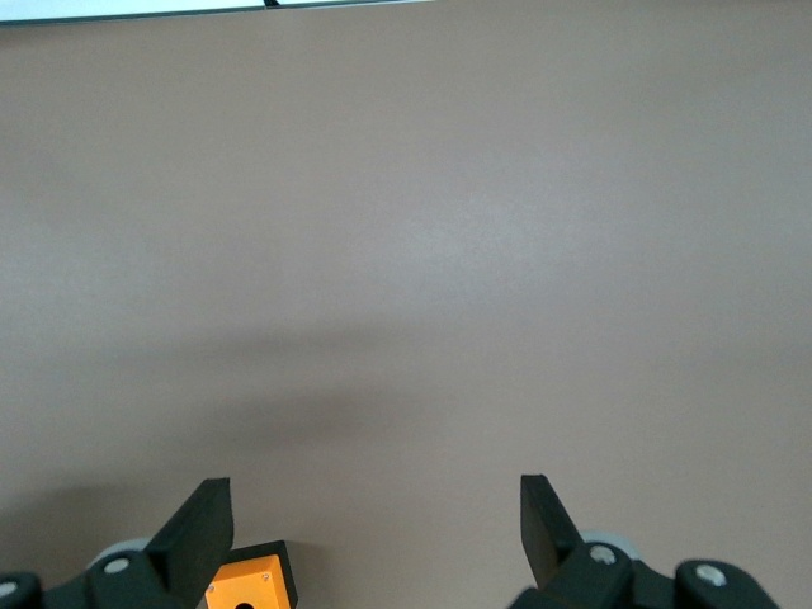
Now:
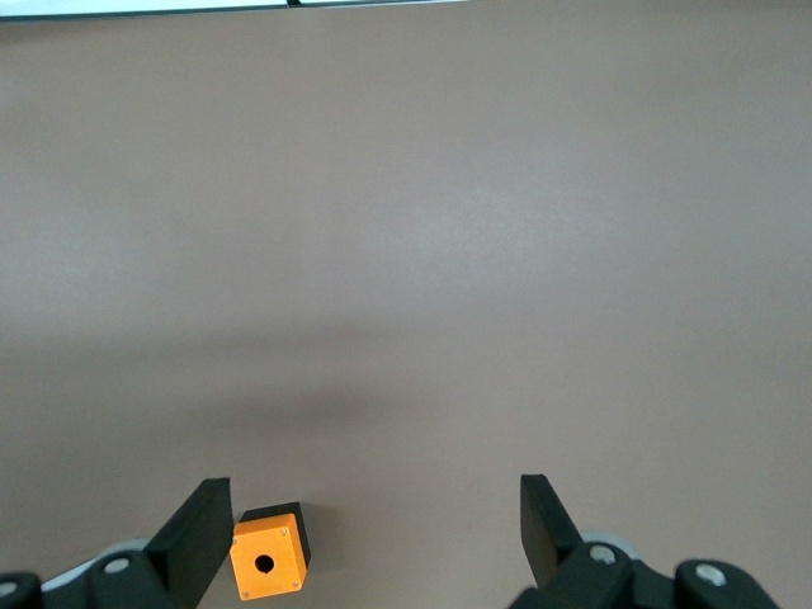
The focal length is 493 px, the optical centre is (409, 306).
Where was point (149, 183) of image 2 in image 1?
[118, 199]
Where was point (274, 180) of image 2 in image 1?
[253, 194]
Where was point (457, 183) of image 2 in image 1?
[449, 194]
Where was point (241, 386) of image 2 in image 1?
[220, 416]
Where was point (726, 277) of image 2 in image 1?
[741, 290]
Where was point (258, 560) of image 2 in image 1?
[238, 607]
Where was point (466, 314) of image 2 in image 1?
[461, 334]
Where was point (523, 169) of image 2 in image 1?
[520, 178]
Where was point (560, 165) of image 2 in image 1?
[560, 173]
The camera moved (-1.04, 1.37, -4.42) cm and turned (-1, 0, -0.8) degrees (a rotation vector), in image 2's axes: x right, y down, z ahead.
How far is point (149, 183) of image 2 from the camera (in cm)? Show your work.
Match in image 1: (118, 199)
Lens distortion: small
Without the rotation = (118, 199) rotated by (1, 0, 0.8) degrees = (118, 186)
Shift in x = 118 - 149 = -31 px
Pixels from centre = 118 - 409 = -291 px
Depth = (focal length · move right - pixels from centre · move ahead) / shift = (493 · (-1.04) - (-291) · (-4.42)) / (-31) = (-512.72 - 1286.22) / (-31) = -1798.94 / (-31) = 58.0 cm
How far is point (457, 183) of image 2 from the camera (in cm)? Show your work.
Match in image 1: (449, 194)
Lens distortion: small
Without the rotation = (449, 194) rotated by (1, 0, 0.8) degrees = (451, 185)
Shift in x = 451 - 457 = -6 px, too small to triangulate
Depth by eye ≈ 58.9 cm
